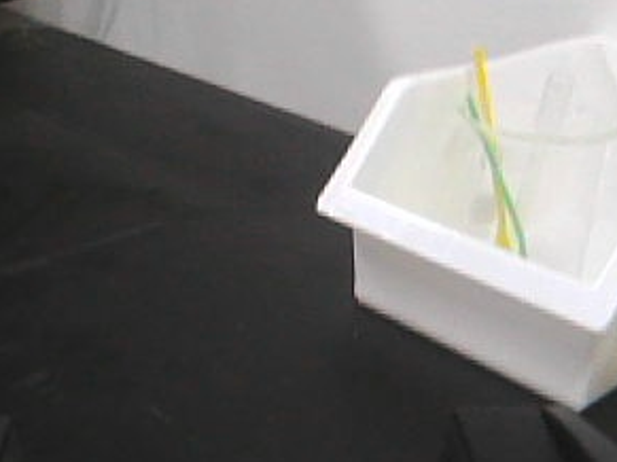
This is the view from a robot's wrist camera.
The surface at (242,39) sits 0.878 m from the camera.
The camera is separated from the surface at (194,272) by 0.612 m.
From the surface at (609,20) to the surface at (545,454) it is 0.587 m.
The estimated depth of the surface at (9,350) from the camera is 0.513 m.
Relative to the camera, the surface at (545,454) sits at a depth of 0.106 m.
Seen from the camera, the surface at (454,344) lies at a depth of 0.513 m.
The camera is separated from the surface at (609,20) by 0.652 m.
